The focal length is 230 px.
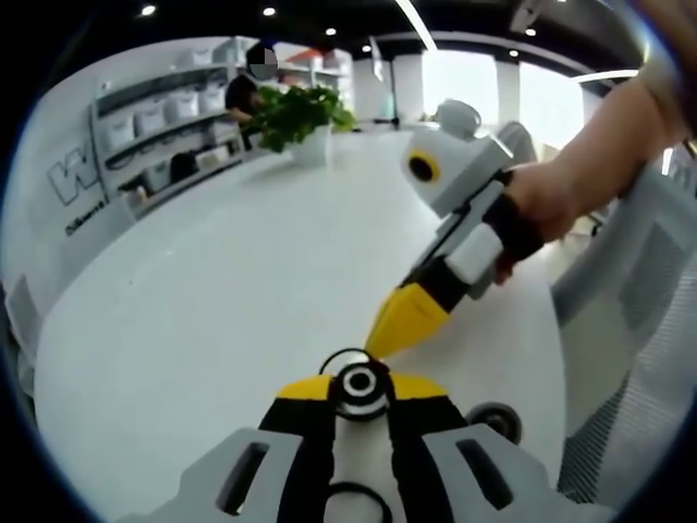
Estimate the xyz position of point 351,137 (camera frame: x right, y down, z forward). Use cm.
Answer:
(-3.7, -83.8, 131.8)

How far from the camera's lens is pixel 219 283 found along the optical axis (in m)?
0.249

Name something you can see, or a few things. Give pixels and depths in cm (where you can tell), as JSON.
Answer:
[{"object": "rubber ring", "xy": [330, 360]}, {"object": "wheel", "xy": [361, 390], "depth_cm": 12.5}]

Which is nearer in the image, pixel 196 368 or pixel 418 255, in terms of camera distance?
pixel 196 368

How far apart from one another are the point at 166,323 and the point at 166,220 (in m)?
0.517

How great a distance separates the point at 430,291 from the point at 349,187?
396 millimetres

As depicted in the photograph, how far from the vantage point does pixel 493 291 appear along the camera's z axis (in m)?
0.201

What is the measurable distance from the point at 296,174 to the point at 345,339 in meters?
0.576

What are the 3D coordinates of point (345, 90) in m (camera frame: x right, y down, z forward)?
(-0.212, -3.378, 3.465)

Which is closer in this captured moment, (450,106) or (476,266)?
(476,266)

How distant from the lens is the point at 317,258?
0.882 feet

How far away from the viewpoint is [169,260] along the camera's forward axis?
0.312m

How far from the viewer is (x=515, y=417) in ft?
0.296

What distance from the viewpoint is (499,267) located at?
6.02 inches

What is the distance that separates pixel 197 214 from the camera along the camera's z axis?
487 mm

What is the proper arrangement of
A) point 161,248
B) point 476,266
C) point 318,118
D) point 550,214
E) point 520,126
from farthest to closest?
point 520,126, point 318,118, point 161,248, point 550,214, point 476,266

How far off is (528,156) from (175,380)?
1.136 meters

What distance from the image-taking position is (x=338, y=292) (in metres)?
0.221
